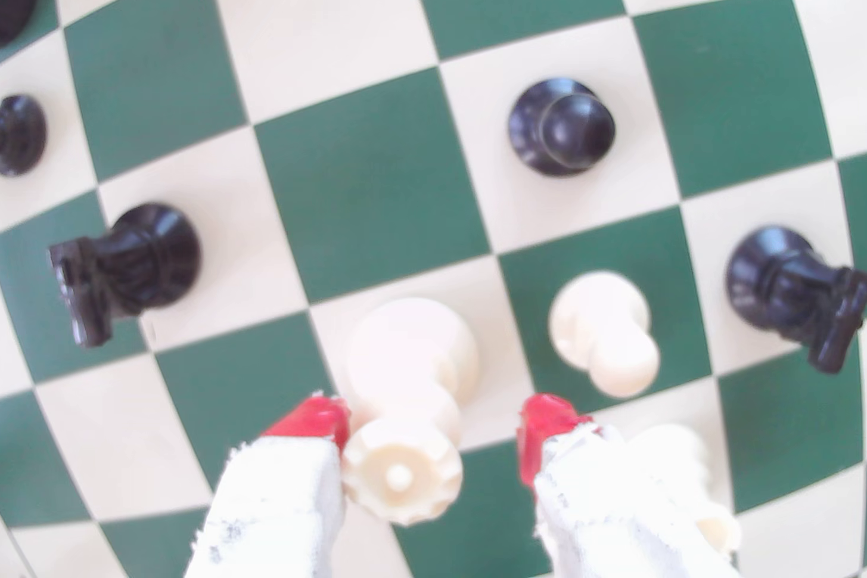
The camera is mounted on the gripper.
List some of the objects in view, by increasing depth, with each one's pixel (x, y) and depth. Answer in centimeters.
black chess pawn: [558, 127], 10.8 cm
black chess pawn: [151, 257], 12.5 cm
white chess pawn: [599, 321], 12.7 cm
white chess pawn: [676, 454], 13.8 cm

